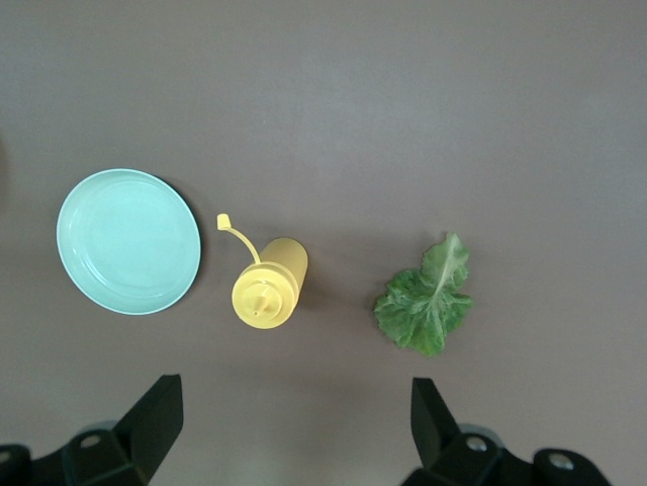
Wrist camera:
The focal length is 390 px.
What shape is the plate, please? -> Round and flat
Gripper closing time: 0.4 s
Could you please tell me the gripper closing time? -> The gripper closing time is 0.4 s.
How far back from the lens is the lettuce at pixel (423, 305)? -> 0.518 metres
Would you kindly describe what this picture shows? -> A light turquoise plate, a yellow squeeze bottle and a green leaf lie on a plain grey surface, with two dark gripper fingers at the bottom edge.
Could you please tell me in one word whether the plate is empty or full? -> Empty
